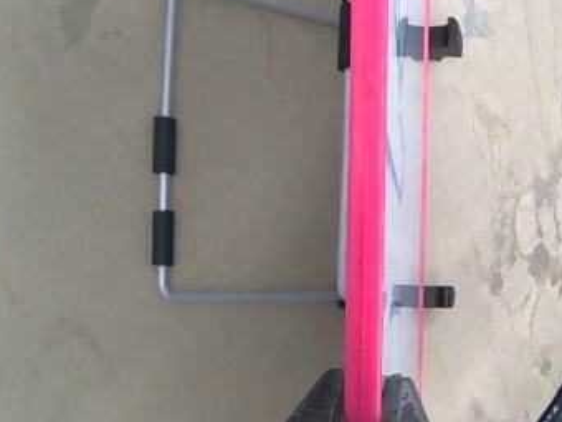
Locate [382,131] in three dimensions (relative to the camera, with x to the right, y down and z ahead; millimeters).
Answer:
(16, -12, 113)

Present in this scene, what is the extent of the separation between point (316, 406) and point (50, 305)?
9.17 inches

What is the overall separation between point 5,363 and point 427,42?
287 millimetres

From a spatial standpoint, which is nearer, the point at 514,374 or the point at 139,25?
the point at 139,25

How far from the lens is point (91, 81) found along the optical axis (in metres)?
0.340

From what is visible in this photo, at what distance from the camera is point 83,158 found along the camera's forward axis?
33.6 cm

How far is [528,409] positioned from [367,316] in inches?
16.11

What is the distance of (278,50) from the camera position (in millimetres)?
386

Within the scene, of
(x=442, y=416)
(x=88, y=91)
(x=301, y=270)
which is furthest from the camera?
(x=442, y=416)

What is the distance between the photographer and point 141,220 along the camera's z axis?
0.347 m

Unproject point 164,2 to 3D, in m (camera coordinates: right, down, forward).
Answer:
(-0.053, -0.097, 0.358)

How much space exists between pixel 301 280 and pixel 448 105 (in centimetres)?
15.2

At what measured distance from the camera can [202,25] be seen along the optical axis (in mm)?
367

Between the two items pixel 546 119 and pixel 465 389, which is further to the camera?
pixel 546 119

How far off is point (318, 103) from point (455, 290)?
0.148 meters

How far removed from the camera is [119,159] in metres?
0.344

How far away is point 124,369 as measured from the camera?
1.111ft

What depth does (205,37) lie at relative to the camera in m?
0.367

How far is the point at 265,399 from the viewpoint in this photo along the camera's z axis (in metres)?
0.372

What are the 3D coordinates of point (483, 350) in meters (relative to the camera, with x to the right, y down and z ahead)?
(0.133, 0.091, 0.449)

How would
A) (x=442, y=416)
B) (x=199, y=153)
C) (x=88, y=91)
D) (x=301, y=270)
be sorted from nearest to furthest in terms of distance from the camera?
(x=88, y=91) → (x=199, y=153) → (x=301, y=270) → (x=442, y=416)

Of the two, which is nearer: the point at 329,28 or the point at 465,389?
the point at 329,28

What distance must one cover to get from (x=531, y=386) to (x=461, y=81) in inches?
8.45
